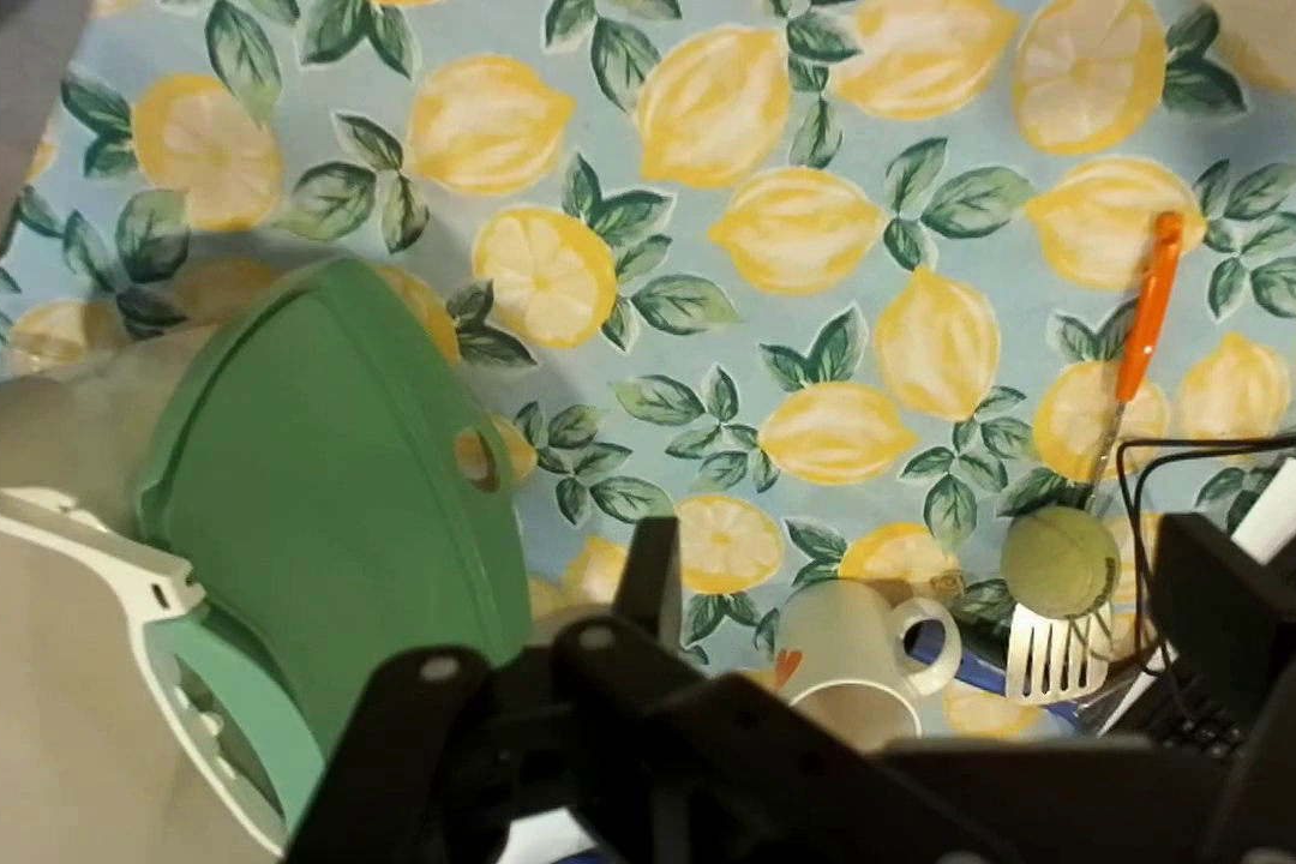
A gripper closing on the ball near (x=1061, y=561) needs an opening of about 6.3 centimetres.
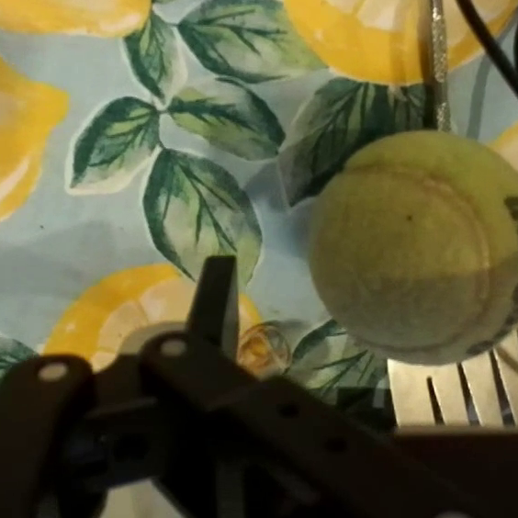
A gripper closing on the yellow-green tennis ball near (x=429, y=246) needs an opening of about 6.0 centimetres.
